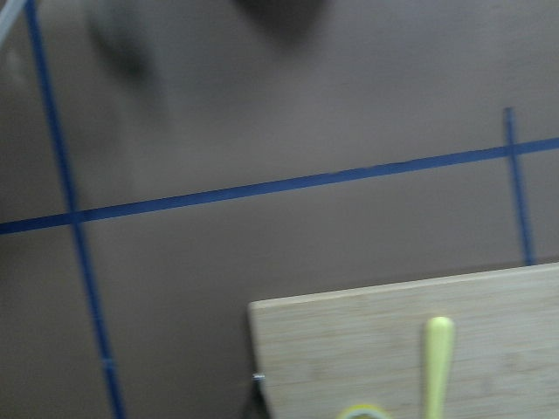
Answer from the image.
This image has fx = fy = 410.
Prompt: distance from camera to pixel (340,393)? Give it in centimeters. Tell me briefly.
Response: About 36.4 cm from the camera.

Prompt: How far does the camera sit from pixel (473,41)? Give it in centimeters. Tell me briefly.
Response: Close to 36.6 cm.

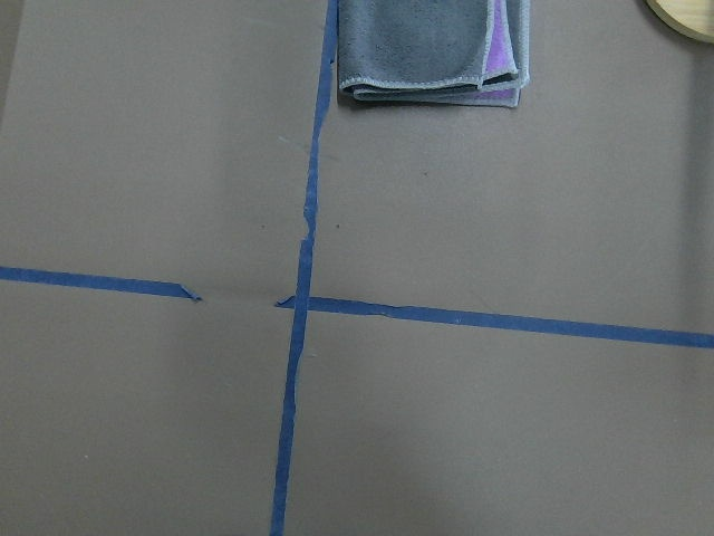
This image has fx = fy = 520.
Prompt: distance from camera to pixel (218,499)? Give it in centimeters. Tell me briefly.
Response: About 36.8 cm from the camera.

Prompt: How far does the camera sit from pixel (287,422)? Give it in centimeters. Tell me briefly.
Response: Close to 36.9 cm.

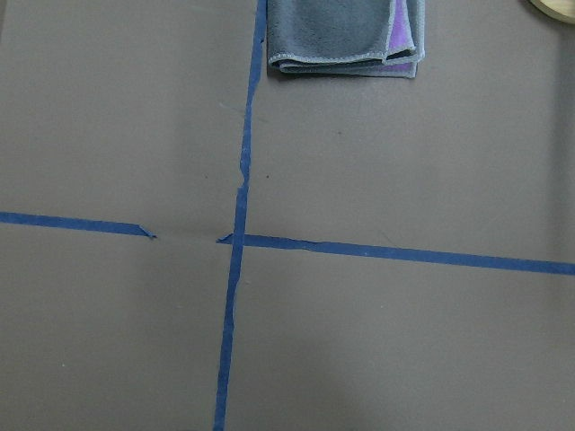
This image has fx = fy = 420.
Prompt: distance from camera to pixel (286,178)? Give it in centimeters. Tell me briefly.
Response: About 36.7 cm from the camera.

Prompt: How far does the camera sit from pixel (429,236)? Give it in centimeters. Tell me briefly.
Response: Close to 35.9 cm.

